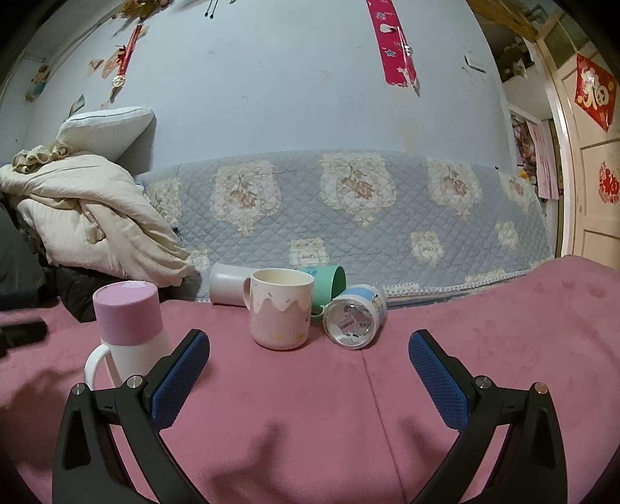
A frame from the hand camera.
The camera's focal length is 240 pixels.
Of the cream mug seen at (281, 308) and the pink bed cover seen at (349, 427), which is a longer way from the camera? Use a full sentence. -> In this photo, of the cream mug seen at (281, 308) and the pink bed cover seen at (349, 427), the more distant one is the cream mug.
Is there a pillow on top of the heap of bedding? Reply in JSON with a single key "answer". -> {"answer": "yes"}
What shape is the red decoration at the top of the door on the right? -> It is a diamond shape.
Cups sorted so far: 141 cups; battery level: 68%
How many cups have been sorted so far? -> So far, 141 cups have been sorted.
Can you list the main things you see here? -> There are several mugs and cups, a pink cover, a quilted floral backrest, a pile of bedding with a pillow, wall decorations, a door and a pair of gripper fingers.
